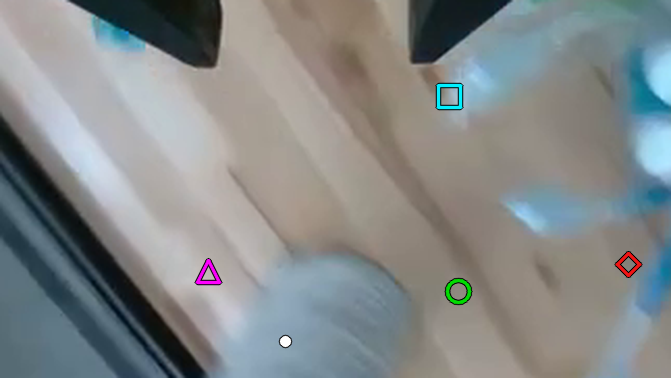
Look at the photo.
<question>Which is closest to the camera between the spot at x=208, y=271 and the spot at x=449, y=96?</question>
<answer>The spot at x=449, y=96</answer>
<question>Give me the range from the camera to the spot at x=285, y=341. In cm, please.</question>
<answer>37.5 centimetres</answer>
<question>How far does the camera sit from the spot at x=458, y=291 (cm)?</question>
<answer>44.2 centimetres</answer>
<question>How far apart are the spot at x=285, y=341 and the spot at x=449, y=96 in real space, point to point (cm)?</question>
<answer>16.3 centimetres</answer>
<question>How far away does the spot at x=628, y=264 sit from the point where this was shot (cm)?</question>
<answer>40.0 centimetres</answer>
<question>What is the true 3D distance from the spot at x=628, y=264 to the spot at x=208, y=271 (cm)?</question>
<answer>27.9 centimetres</answer>
